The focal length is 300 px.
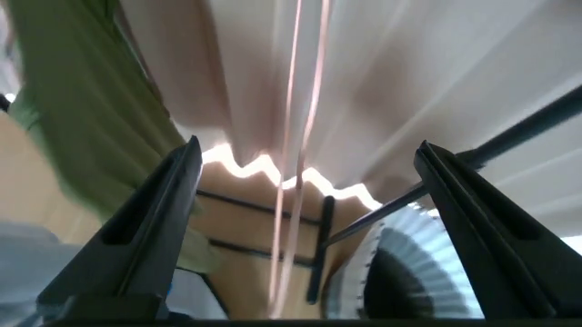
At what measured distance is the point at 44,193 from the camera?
0.963 meters

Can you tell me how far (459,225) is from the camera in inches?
4.76

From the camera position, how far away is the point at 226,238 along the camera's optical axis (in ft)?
3.217

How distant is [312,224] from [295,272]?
0.167 m

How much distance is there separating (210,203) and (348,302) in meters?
0.562

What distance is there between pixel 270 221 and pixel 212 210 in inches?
7.83

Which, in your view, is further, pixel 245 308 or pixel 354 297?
pixel 245 308

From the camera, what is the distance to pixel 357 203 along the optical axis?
1.054 m

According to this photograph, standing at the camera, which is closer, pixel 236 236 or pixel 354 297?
pixel 354 297

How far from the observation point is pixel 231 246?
976 mm

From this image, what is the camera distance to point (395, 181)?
0.884 meters

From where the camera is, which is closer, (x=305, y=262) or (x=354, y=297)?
(x=354, y=297)

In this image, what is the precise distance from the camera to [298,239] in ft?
3.287

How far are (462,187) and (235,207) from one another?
93.1cm

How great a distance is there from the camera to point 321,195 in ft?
3.407

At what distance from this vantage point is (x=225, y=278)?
95.0 cm

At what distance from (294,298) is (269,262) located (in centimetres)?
13.6

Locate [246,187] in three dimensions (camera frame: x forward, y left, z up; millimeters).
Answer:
(1023, 146, -80)

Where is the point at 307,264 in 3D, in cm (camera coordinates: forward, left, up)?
(98.0, -6.2, -33.4)

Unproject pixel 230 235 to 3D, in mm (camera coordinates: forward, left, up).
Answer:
(985, 196, -238)

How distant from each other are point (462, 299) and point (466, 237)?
707 mm
